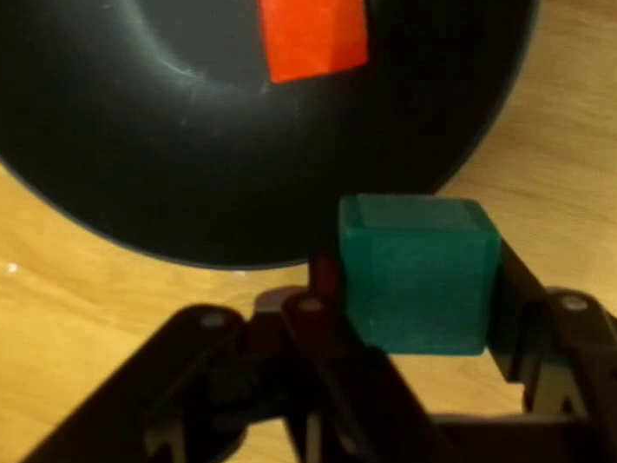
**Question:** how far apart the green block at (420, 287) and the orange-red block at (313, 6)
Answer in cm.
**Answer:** 12.7 cm

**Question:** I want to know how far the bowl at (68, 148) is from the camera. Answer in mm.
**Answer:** 222 mm

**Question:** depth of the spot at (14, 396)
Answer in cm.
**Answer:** 34.9 cm

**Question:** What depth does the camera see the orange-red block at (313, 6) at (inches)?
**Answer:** 8.9 in

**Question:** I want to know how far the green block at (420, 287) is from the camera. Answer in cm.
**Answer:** 14.3 cm

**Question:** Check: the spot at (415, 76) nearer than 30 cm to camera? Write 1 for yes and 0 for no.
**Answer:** 1

